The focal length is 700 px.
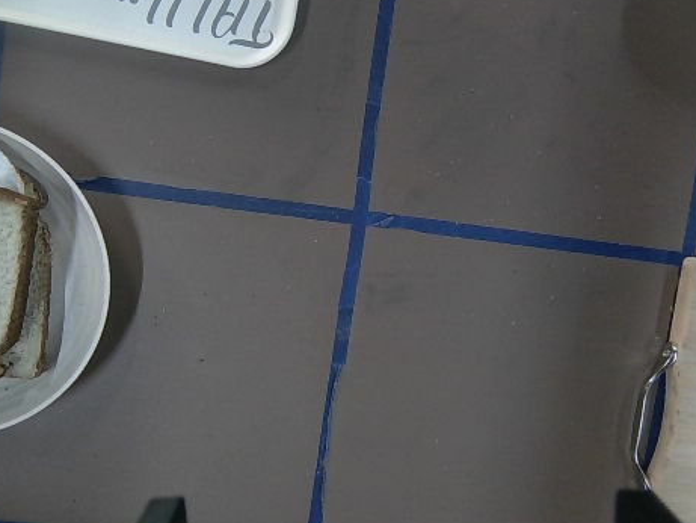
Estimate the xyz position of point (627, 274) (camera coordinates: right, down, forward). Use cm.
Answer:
(19.7, 0.9, 49.6)

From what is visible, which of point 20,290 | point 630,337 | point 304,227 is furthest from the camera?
point 630,337

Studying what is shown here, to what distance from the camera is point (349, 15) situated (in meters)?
0.458

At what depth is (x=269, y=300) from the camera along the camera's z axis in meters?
0.474

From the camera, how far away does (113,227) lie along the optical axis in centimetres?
46.1

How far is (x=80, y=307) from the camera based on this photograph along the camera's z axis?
455mm

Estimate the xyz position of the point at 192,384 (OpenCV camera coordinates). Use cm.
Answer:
(-10.5, 8.3, 47.6)

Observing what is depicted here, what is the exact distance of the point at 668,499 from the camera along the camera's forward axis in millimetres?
505

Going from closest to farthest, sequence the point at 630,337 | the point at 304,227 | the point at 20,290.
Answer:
1. the point at 20,290
2. the point at 304,227
3. the point at 630,337

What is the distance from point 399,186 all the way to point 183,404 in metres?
0.208

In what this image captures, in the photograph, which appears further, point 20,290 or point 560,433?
point 560,433

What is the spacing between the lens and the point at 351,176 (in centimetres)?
47.0

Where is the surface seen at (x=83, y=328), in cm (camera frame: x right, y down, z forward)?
(-17.0, 4.3, 45.1)

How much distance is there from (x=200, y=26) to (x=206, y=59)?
2.3cm

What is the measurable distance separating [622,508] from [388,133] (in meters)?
0.356

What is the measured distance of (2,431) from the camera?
470mm

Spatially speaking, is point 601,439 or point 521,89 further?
point 601,439

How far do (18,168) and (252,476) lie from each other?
0.833 feet

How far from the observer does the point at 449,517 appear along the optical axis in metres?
0.503

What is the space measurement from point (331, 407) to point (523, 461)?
0.144 metres

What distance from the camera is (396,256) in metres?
0.479

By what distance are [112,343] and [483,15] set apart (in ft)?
1.084
